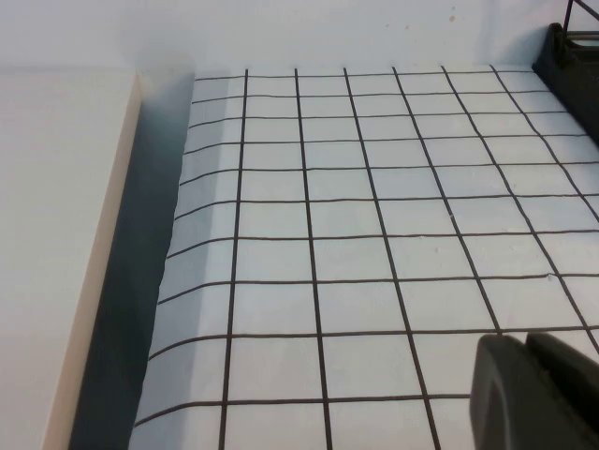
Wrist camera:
measured distance the surface at (445, 170) to the surface at (385, 181) (centimetres) ... 5.2
distance the surface at (241, 227) to the surface at (207, 154) (centimetres) ... 10.4
direct distance the surface at (418, 205)–the surface at (226, 165) (centimetres) ... 15.4
